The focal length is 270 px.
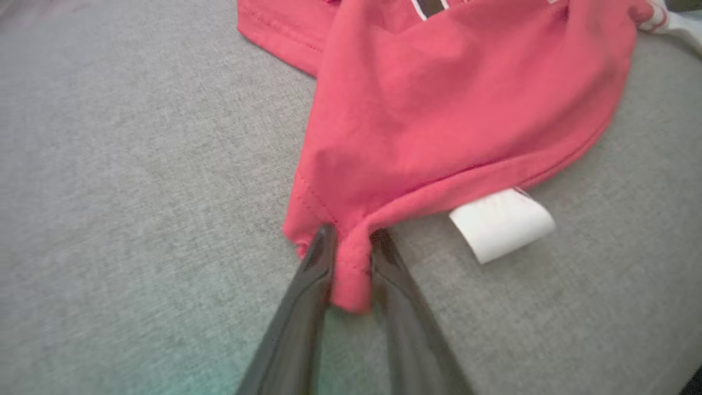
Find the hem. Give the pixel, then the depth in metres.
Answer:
(351, 275), 0.085 metres

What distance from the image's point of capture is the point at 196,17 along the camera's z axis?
17.0 cm

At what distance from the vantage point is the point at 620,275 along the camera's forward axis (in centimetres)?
9.9

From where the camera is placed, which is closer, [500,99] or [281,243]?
[281,243]

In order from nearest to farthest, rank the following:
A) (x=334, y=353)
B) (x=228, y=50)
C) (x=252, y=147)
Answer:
(x=334, y=353), (x=252, y=147), (x=228, y=50)

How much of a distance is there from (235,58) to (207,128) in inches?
1.99

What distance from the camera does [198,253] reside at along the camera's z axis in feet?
0.306

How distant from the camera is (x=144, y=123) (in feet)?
0.391

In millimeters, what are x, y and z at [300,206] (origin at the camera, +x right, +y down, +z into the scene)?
(-18, -1, 96)

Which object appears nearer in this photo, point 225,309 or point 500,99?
point 225,309

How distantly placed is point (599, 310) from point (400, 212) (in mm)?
81

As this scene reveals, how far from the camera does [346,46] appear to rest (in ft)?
0.375

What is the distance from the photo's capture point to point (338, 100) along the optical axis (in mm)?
104

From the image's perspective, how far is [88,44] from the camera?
161 mm

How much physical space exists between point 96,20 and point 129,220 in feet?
0.619

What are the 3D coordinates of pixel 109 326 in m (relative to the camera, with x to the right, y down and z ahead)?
(-0.077, 0.037, 0.082)

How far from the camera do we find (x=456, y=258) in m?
0.097

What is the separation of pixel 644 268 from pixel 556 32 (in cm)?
13.0
